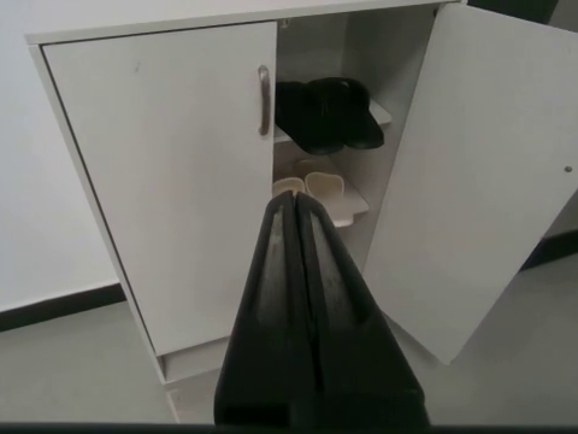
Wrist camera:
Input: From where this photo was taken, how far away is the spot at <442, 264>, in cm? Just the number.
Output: 73.8
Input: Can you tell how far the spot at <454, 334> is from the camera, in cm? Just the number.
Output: 80.7
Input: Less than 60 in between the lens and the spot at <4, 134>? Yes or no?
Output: Yes
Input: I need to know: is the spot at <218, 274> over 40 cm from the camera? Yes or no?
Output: Yes
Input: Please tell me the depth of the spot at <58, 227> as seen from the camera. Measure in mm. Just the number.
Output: 789
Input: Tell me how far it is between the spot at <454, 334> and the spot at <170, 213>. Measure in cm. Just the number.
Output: 61.0
